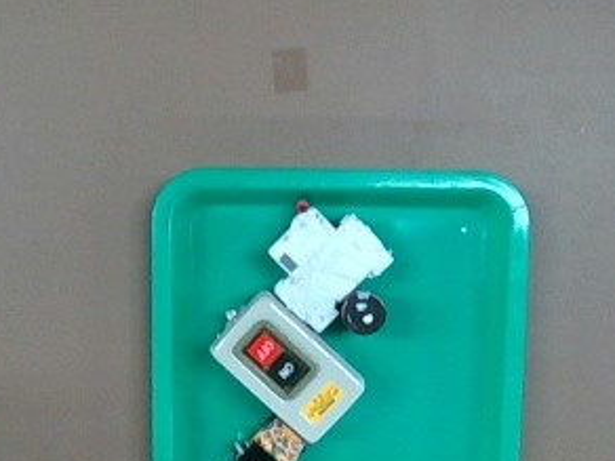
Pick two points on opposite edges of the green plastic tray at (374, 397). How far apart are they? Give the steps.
True span ≈ 26.2 cm
Endpoints: (152, 397), (521, 397)
Span in the image = 521 - 152 = 369 px
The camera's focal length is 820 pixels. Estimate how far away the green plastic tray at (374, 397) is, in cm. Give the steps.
Depth = focal length · true span / span in the image = 820 · 26.2 / 369 = 58.2 cm
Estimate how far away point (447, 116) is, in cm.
58.3
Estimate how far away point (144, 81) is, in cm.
57.9
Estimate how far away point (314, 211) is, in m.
0.561
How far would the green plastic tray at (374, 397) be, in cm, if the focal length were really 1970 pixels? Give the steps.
Depth = focal length · true span / span in the image = 1970 · 26.2 / 369 = 139.9 cm
